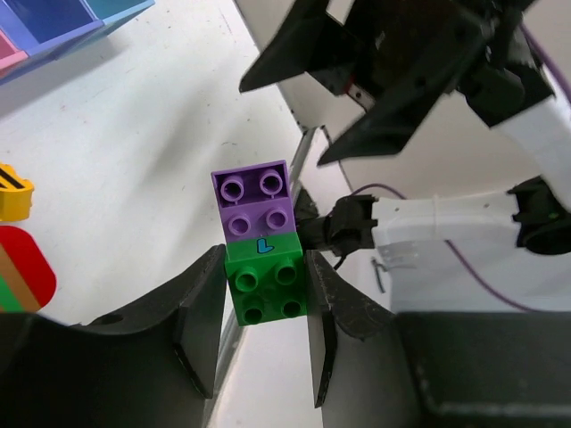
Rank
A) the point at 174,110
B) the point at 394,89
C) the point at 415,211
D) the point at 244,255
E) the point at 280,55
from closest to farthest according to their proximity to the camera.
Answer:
the point at 244,255 → the point at 394,89 → the point at 280,55 → the point at 174,110 → the point at 415,211

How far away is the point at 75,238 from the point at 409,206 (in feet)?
1.431

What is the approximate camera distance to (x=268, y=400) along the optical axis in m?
0.490

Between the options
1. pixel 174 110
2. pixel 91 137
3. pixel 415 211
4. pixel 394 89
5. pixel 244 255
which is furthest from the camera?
pixel 415 211

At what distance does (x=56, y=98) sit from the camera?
0.308 metres

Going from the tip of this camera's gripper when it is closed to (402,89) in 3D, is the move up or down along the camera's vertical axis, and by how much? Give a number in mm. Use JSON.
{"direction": "up", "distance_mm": 98}

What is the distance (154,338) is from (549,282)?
52.12 inches

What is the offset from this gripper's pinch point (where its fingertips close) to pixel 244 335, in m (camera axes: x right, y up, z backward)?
(-0.042, -0.143, -0.322)

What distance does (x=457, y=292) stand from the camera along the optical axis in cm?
120.9

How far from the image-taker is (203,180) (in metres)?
0.455

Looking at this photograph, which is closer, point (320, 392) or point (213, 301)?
point (320, 392)

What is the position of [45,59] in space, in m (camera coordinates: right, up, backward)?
(-0.198, 0.135, -0.295)

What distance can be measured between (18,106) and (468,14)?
0.333 metres

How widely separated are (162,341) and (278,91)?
663mm

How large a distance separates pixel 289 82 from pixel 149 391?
0.768m

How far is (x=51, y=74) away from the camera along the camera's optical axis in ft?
1.010

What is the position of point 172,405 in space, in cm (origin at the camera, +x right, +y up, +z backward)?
(-2.3, -4.0, -7.4)

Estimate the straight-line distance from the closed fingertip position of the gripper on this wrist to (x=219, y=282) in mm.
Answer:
29

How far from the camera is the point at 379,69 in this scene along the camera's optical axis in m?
0.270

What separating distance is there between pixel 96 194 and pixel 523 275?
120.2 centimetres

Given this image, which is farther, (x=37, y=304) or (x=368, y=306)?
(x=37, y=304)

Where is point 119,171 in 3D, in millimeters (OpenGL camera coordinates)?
(-161, 46, -351)

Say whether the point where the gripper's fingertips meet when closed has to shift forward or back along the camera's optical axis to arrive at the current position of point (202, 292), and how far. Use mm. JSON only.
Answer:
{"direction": "back", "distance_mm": 49}

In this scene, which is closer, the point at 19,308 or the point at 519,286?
the point at 19,308

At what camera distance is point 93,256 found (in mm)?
314

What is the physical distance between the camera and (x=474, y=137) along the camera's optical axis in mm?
734

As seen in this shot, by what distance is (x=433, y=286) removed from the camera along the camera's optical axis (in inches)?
47.74
